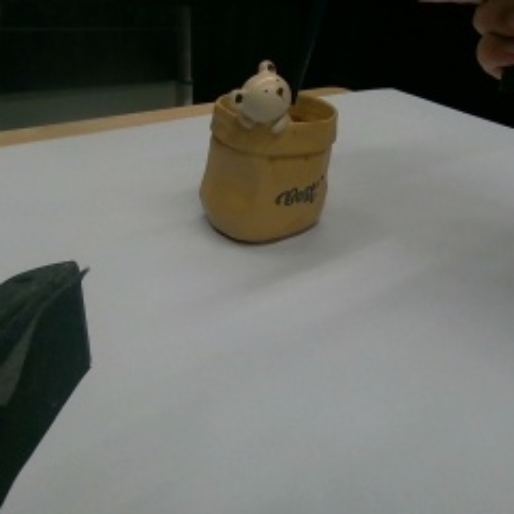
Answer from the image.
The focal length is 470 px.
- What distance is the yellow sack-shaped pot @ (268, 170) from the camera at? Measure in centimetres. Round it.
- Approximately 27 centimetres
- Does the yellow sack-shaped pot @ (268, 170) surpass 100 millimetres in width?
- No
